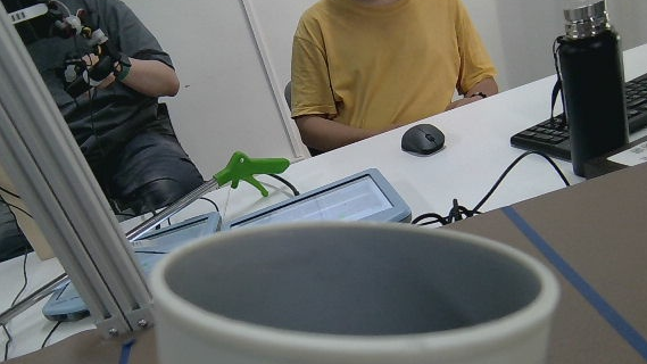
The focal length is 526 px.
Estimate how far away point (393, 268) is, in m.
0.15
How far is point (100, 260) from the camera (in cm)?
51.4
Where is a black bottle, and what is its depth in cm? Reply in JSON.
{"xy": [596, 79], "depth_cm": 65.4}
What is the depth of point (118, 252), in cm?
51.4
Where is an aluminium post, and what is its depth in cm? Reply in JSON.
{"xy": [30, 158], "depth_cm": 46.6}
